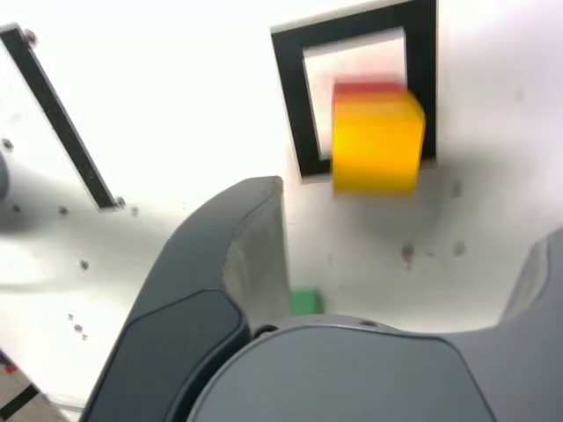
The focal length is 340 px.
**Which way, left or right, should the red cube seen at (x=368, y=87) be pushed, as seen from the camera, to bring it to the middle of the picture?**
Left.

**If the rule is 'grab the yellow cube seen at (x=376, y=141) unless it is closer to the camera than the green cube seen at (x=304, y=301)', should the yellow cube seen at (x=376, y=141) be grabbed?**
No.

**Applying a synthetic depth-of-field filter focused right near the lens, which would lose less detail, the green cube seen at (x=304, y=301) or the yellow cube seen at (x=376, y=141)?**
The yellow cube.

